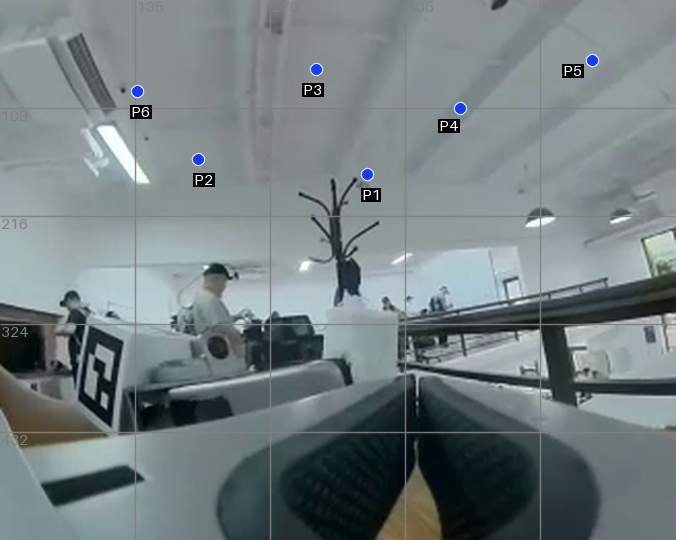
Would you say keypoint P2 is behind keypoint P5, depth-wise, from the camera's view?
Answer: yes
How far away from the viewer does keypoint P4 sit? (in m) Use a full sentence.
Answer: The camera sees keypoint P4 at a depth of 4.11 m.
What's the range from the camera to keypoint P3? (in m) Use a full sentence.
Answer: From the viewpoint of this photo, keypoint P3 is 3.34 m away.
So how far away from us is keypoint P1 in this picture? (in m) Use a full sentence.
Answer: Keypoint P1 appears at a camera distance of 5.81 m.
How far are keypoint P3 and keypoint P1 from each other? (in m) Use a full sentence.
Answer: The Euclidean distance from keypoint P3 to keypoint P1 measures 2.69 m.
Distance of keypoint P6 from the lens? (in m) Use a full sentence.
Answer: The distance from the camera to keypoint P6 is 3.25 m.
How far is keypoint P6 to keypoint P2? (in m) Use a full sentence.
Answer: The actual distance between keypoint P6 and keypoint P2 is close to 1.64 m.
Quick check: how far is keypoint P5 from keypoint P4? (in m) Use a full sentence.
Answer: The vector from keypoint P5 to keypoint P4 has a length of 2.14 m.
